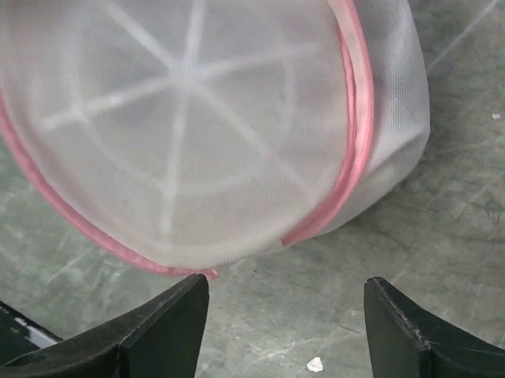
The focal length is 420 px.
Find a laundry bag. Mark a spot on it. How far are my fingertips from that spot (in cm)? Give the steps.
Where the fingertips would meet: pixel (286, 284), depth: about 14.9 cm
Laundry bag: pixel (213, 121), depth: about 16.6 cm
Ahead = object depth - fingertip depth = 16.6 - 14.9 = 1.7 cm
Right of the fingertips: about -2.9 cm
Down from the fingertips: about -6.2 cm
Distance = sqrt(ahead^2 + right^2 + down^2) = sqrt(1.7^2 + (-2.9)^2 + (-6.2)^2) = 7.1 cm
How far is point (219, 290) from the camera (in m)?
0.280
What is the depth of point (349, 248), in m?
0.258
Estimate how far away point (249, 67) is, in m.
0.164
